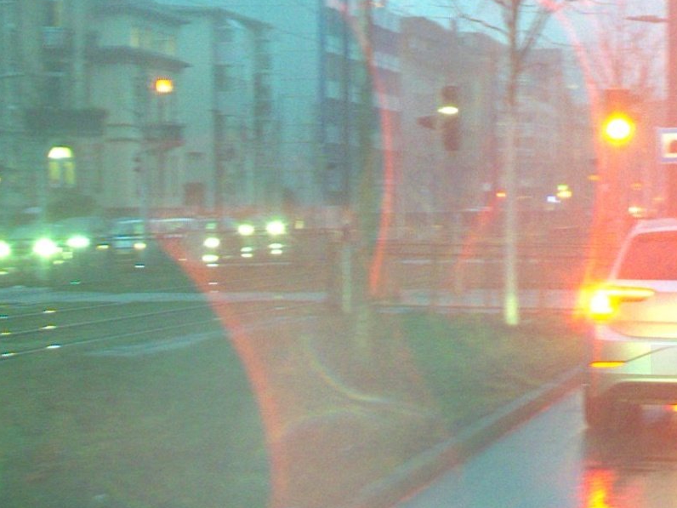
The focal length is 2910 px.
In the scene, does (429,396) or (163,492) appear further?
(429,396)

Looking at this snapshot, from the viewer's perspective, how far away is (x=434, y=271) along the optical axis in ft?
128

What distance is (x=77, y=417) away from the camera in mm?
19721

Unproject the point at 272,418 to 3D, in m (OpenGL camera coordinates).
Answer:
(-0.45, -1.11, -19.88)

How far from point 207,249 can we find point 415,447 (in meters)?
60.0

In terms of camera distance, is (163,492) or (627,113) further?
(627,113)

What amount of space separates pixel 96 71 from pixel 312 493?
157ft

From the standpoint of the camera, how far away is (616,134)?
49.4 m

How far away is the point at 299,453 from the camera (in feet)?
53.5

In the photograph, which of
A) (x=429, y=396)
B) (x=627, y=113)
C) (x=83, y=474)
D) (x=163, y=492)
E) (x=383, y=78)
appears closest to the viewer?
(x=163, y=492)

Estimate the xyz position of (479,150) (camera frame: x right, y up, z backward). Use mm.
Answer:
(2365, 1735, -48950)

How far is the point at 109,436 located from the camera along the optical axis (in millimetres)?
18155

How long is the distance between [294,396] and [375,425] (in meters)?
3.35

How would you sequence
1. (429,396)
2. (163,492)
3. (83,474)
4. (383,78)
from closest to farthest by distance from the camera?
1. (163,492)
2. (83,474)
3. (429,396)
4. (383,78)

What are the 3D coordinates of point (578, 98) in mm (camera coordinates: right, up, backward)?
(4078, 2637, -49417)

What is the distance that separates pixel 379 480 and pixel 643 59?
1383 inches

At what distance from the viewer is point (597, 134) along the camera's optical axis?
49482 millimetres

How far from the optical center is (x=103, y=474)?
1549cm

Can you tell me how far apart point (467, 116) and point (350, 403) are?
91.4ft

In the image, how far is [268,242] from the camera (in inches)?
3042

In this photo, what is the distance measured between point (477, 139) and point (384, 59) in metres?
25.7

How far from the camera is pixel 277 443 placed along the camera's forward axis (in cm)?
1694
